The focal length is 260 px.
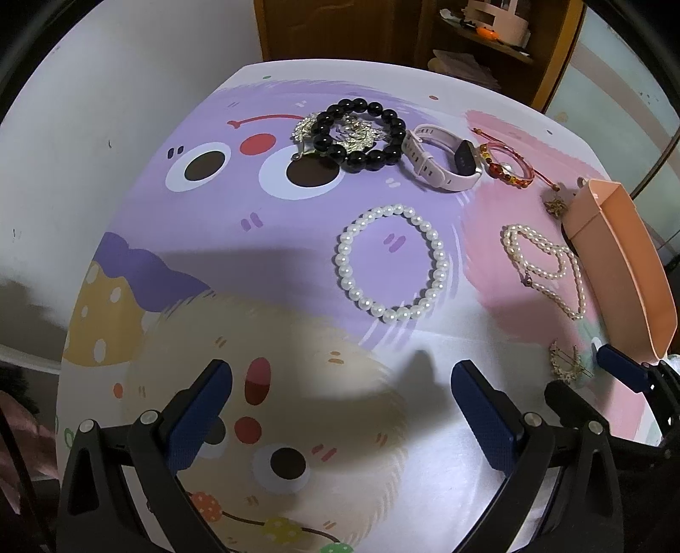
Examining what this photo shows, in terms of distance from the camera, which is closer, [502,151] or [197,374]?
[197,374]

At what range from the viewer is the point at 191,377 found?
126 millimetres

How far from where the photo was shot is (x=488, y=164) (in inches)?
7.65

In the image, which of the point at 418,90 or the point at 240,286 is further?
the point at 418,90

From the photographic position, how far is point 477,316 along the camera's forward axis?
0.463 feet

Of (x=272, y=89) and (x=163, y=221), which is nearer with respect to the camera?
(x=163, y=221)

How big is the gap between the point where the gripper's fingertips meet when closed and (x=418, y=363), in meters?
0.04

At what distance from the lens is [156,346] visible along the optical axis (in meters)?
0.13

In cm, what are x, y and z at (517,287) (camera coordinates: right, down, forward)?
(12.2, -0.1, 14.9)

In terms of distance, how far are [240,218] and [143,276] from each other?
3.32 inches

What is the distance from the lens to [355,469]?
11.0 cm

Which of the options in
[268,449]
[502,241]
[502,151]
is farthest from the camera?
[502,151]

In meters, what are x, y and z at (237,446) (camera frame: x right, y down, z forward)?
(-0.053, 0.083, 0.113)

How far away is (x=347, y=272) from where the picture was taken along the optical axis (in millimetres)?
146

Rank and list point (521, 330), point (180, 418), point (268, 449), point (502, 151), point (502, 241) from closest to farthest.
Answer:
1. point (180, 418)
2. point (268, 449)
3. point (521, 330)
4. point (502, 241)
5. point (502, 151)

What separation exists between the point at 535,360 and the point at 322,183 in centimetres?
19.1

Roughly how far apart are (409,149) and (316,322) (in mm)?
141

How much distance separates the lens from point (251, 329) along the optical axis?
0.454ft

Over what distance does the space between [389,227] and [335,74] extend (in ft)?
0.91

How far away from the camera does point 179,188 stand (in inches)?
7.22

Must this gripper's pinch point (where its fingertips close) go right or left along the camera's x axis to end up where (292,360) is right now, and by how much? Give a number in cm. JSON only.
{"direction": "left", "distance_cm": 2.4}

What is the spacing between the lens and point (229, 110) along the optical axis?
235mm

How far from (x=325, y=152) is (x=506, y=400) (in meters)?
0.19

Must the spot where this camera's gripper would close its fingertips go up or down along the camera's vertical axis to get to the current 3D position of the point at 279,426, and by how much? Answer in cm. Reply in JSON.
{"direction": "down", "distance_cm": 3.5}

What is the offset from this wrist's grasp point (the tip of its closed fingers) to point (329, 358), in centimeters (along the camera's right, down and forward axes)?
(-0.4, 0.1, 0.2)

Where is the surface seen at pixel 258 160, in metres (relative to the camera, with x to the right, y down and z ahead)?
(-0.067, -0.107, 0.193)

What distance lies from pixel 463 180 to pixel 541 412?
0.549 ft
